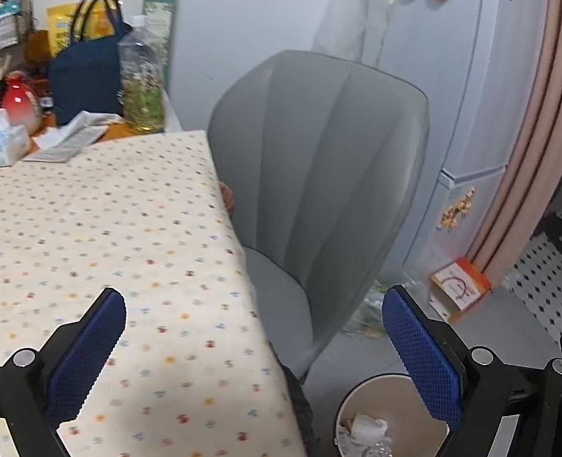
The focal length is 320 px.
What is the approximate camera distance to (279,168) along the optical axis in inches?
26.62

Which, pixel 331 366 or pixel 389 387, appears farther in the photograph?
pixel 331 366

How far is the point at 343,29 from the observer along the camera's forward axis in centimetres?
96.8

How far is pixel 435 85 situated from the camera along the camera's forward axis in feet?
2.748

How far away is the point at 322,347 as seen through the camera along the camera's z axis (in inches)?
24.04

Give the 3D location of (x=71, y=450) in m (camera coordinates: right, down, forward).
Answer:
(-0.151, 0.175, 0.164)

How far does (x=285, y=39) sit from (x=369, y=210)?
2.543ft

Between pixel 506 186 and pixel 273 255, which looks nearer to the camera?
pixel 273 255

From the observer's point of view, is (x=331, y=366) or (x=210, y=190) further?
(x=331, y=366)

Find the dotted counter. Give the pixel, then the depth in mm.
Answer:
[42,242], 320 mm

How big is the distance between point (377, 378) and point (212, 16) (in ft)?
3.477

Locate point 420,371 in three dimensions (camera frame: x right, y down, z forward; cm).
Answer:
(4.3, 4.4, 8.6)

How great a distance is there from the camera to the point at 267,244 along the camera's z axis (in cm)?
76.8

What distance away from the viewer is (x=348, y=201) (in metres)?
0.566

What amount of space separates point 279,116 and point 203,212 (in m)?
0.334

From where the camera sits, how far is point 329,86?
59.2cm

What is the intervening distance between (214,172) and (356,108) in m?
0.279

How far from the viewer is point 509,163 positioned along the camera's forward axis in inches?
41.37
